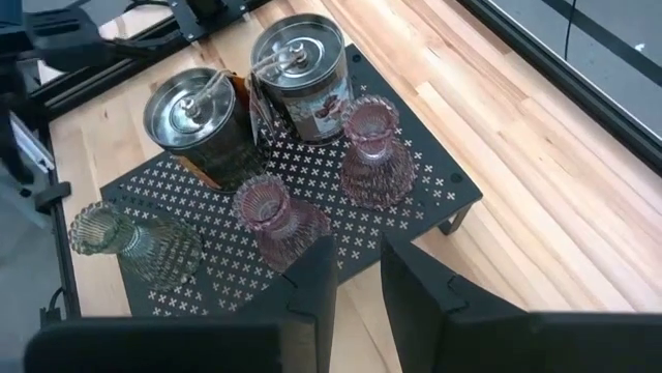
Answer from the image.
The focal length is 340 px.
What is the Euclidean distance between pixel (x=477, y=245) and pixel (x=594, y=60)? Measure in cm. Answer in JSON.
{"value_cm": 151.1}
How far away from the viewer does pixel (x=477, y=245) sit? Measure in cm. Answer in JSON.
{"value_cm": 40.1}
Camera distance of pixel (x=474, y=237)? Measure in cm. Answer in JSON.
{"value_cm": 40.5}
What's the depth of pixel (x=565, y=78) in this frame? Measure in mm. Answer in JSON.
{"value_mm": 446}
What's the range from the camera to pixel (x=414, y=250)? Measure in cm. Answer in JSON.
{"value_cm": 9.0}
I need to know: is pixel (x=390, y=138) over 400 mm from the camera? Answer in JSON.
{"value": false}
